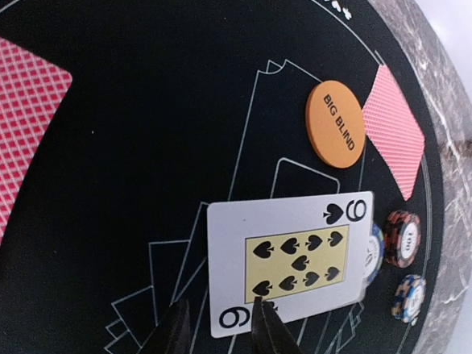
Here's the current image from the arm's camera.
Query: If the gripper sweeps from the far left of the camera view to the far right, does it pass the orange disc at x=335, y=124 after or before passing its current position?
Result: after
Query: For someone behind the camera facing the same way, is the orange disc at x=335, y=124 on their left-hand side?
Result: no
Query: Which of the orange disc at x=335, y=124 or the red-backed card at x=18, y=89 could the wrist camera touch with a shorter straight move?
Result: the red-backed card
